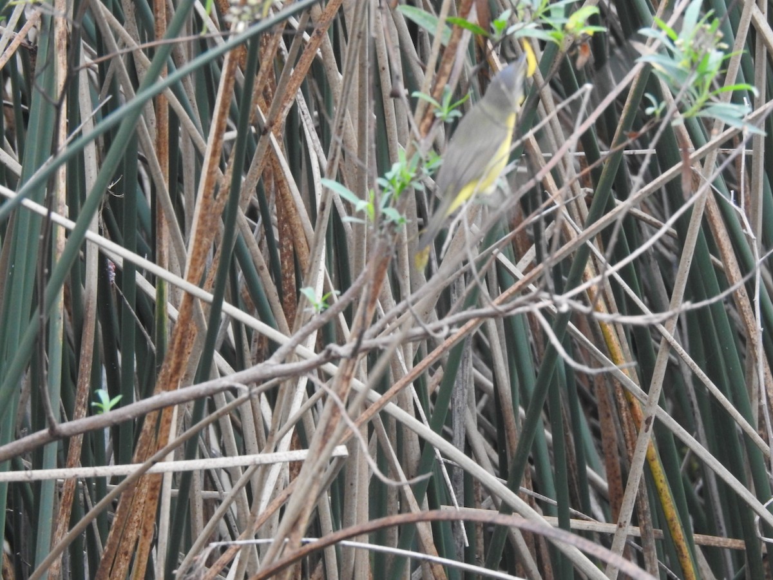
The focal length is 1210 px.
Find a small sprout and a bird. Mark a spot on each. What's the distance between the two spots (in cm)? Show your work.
Small sprout: pixel (444, 106), depth: about 63.3 cm
Bird: pixel (477, 149), depth: about 63.9 cm
Gap in the image plane: about 2.8 cm
Depth gap = 63.9 - 63.3 = 0.6 cm
Straight-line distance = sqrt(gap in the image plane^2 + depth gap^2) = sqrt(2.8^2 + 0.6^2) = 2.9 cm
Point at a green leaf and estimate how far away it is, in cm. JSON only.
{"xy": [425, 20], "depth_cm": 67.7}
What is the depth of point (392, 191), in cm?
63.8
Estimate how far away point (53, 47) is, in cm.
81.6
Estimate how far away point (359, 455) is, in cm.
88.9
